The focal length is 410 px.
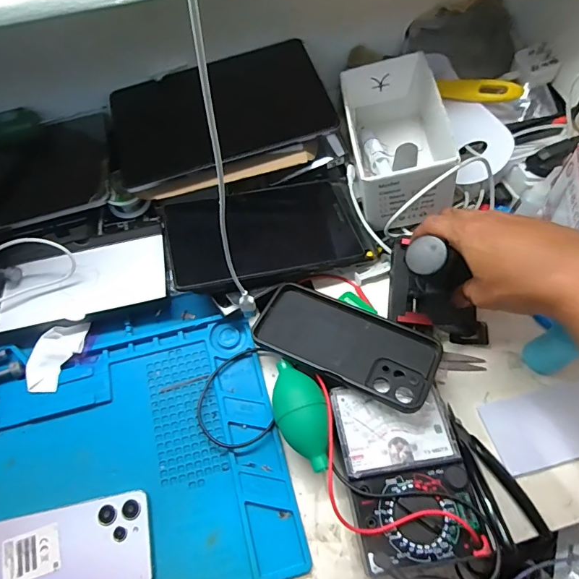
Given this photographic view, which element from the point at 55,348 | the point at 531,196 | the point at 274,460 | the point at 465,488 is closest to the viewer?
the point at 465,488

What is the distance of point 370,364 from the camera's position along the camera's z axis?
0.39 metres

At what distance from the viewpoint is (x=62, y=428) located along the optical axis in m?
0.40

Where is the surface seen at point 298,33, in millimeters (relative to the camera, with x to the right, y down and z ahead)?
(11, -325, 531)

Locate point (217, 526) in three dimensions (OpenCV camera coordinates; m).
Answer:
(-0.065, 0.212, 0.365)

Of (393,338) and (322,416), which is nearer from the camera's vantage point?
(322,416)

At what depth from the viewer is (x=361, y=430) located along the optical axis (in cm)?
37.5

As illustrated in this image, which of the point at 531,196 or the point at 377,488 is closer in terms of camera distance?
the point at 377,488

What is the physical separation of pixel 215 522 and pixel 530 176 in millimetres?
492

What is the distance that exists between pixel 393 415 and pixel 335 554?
0.13 m

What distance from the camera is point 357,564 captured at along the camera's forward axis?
353 millimetres

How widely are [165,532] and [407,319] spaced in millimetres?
304

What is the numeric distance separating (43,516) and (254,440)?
0.20 m

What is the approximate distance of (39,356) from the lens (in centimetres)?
42.4

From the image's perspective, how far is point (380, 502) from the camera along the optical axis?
0.35 meters

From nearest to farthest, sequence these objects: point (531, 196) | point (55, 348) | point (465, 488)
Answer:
point (465, 488) → point (55, 348) → point (531, 196)

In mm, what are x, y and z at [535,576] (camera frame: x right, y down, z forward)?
(230, 269, 402)

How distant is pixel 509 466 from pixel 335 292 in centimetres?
23.2

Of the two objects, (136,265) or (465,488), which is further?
(136,265)

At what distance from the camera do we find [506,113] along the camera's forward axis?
0.57 meters

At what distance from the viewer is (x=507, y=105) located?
566 millimetres

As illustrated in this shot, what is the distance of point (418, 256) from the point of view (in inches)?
14.85

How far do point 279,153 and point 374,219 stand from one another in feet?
0.43
